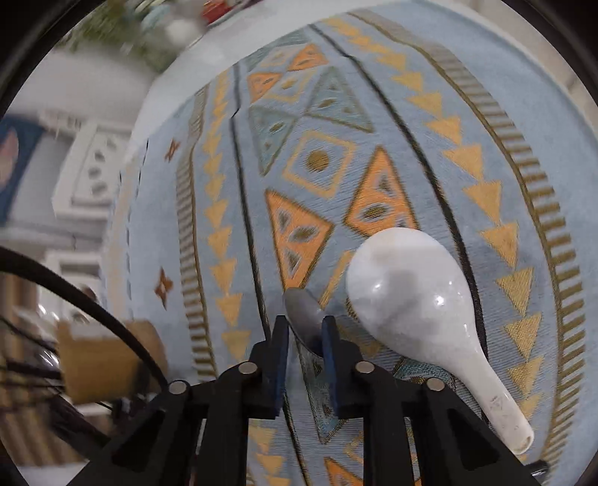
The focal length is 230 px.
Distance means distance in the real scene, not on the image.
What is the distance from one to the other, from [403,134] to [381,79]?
6.1 centimetres

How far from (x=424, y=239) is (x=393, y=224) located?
0.80 inches

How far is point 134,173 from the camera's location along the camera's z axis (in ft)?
1.10

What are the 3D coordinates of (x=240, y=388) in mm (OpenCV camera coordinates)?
(-20, 42, 69)

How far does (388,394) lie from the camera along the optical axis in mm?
64

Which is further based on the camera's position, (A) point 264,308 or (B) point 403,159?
(A) point 264,308

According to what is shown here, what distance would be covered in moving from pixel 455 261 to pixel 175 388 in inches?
5.71

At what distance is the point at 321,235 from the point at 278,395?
0.330ft

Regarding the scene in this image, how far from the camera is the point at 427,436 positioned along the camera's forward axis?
0.162 ft

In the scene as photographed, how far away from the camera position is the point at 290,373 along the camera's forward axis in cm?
14.5

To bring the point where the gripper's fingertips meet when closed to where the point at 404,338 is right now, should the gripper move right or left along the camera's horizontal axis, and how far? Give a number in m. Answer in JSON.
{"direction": "right", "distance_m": 0.057}

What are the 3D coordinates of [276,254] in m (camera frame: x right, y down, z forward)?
(-0.017, -0.008, 0.159)

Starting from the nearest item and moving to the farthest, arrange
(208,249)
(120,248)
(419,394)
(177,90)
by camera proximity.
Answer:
(419,394), (208,249), (120,248), (177,90)

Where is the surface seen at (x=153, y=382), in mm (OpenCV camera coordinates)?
(-161, 128, 190)

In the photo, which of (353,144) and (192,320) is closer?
(353,144)

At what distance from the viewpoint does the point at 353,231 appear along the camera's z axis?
0.14 meters

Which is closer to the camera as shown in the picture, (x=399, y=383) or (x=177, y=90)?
(x=399, y=383)

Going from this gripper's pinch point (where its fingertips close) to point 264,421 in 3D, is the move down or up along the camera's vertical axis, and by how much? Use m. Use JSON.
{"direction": "down", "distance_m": 0.084}

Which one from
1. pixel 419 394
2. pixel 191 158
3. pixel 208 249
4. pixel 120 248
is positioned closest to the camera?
pixel 419 394

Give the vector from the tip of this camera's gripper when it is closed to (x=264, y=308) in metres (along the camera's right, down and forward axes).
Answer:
(-0.026, -0.006, 0.029)

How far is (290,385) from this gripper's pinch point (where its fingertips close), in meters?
0.05

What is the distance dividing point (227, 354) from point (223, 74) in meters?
0.39

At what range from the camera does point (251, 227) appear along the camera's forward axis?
0.17 metres

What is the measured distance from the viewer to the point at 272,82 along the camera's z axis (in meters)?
0.20

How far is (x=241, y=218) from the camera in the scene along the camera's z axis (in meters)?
0.18

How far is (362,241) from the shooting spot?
133 mm

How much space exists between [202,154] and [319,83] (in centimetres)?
14.0
